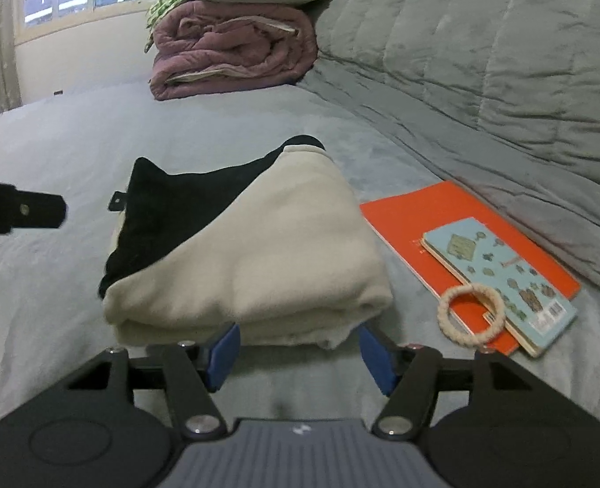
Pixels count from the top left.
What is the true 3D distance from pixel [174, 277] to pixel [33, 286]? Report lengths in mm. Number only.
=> 208
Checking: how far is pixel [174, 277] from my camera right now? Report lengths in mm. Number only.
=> 179
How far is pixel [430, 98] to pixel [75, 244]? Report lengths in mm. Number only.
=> 581
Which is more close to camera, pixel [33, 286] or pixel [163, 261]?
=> pixel [163, 261]
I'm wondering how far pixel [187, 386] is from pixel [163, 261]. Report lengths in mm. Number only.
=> 127
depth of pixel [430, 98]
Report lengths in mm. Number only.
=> 502
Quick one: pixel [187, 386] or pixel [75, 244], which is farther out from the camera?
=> pixel [75, 244]
